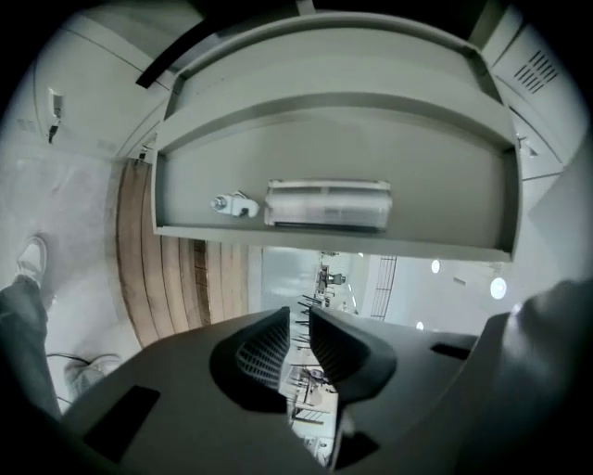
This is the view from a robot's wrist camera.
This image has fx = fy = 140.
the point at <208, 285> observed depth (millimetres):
630
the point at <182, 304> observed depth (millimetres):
541
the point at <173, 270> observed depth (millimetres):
506
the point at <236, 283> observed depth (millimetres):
846
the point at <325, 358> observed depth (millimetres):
80
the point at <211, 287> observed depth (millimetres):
649
